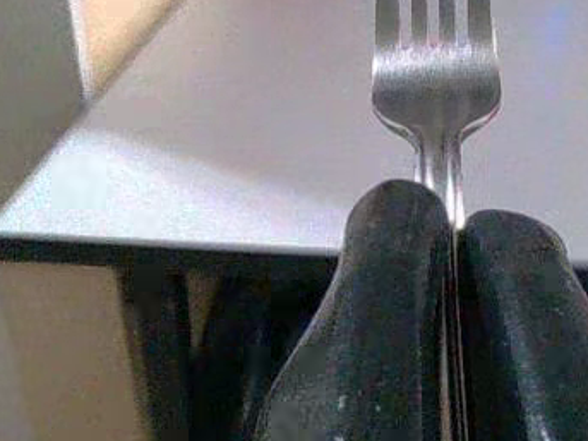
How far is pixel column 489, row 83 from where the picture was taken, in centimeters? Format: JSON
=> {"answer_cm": 12.2}
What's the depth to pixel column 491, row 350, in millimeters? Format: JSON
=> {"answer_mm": 67}
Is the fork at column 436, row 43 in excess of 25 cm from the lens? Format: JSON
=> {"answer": false}
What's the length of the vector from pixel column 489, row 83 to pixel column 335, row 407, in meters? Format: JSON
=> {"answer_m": 0.080}
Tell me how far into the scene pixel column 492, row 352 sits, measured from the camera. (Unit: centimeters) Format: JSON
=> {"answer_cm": 6.6}
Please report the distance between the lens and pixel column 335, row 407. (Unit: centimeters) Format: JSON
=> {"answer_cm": 6.1}
